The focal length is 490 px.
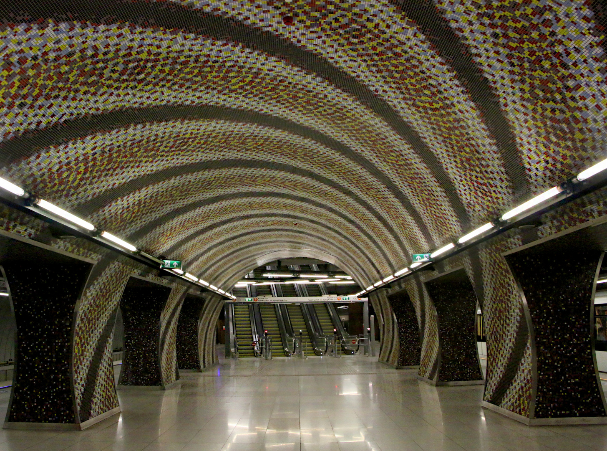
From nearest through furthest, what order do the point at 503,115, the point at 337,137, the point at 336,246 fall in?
the point at 503,115 < the point at 337,137 < the point at 336,246

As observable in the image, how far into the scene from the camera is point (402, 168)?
7.82m

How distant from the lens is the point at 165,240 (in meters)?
10.8

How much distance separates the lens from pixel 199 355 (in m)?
17.9

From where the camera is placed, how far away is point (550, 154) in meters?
5.20

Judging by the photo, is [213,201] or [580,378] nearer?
[580,378]

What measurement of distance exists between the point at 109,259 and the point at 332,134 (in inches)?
179

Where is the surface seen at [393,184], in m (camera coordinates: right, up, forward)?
(1.62, 0.74, 8.73)

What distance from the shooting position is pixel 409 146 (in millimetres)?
7004

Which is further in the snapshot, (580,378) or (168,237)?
(168,237)

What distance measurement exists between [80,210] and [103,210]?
566mm

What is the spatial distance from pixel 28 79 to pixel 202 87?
187cm

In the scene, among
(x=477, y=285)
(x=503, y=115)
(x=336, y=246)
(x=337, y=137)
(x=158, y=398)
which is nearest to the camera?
(x=503, y=115)

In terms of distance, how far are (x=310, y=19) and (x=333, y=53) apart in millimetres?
653

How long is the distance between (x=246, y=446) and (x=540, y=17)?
5.85m

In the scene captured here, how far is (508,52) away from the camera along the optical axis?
443cm

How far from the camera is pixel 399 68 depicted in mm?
5203

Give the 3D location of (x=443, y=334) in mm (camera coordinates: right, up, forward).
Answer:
(3543, -2755, 12336)

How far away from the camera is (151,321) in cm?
1316

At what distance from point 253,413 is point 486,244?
199 inches

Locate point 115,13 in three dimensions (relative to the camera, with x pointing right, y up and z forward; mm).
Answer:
(-1636, 1844, 4230)

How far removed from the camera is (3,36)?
156 inches

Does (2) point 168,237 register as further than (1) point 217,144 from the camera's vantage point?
Yes
